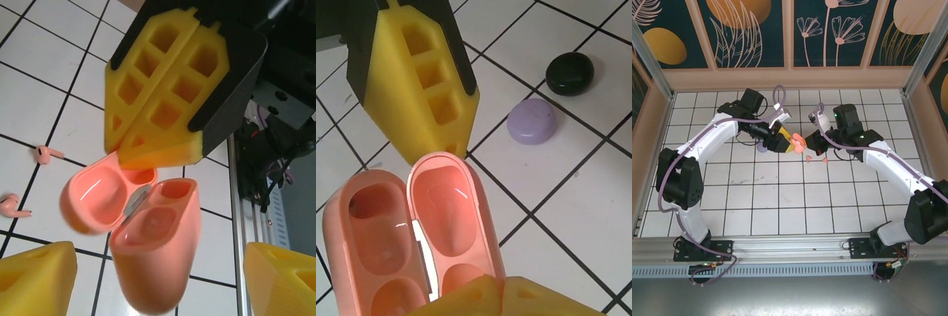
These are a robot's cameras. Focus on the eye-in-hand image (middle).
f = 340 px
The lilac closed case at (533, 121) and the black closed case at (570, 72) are 0.064 metres apart.
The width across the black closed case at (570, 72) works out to 0.048 metres.
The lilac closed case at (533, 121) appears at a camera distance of 0.331 metres.
